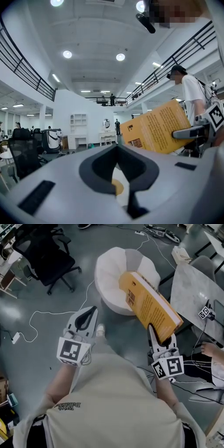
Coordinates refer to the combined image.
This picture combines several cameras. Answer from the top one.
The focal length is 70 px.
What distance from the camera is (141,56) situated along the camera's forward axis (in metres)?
3.612

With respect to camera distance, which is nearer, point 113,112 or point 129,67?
point 129,67

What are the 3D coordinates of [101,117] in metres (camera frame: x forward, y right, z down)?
(4.070, -0.640, 0.339)

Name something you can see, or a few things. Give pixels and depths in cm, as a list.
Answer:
- book (157, 127): 16.8 cm

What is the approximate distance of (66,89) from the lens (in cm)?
595.4

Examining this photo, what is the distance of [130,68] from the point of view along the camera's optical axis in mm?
5071

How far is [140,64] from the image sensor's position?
400.7cm

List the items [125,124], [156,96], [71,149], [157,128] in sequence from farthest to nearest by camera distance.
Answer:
1. [156,96]
2. [71,149]
3. [125,124]
4. [157,128]

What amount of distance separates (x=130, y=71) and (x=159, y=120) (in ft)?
21.233

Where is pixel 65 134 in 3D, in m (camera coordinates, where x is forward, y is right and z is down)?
(3.306, -2.692, 1.286)

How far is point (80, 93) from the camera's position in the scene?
27.565ft

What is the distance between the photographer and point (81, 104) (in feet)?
12.764

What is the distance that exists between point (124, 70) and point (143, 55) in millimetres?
2262

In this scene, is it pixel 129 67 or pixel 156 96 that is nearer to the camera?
pixel 156 96

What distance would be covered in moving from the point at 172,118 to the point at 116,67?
6333 millimetres

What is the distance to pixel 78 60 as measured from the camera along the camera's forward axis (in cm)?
402.1

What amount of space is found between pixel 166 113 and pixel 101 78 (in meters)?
7.364

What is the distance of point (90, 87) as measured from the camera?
770.6 centimetres
